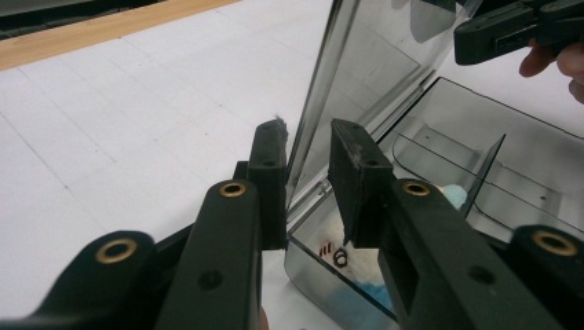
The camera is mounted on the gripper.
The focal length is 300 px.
Which is nearest the camera out of point 470,102 and point 227,28?
point 470,102
Measure how far point 281,14 and point 470,102 are from each other. Give it in centimeters. Round it. Number only.
26
How much more remote from the camera is point 205,77 than point 163,147 (centimeters)? Round it. Number only.
6
Pick the nearer of point 281,14 and point 84,98.
point 84,98
Please report the distance between the lens and point 32,88. Give it in centimeters. Round it. Number only.
24
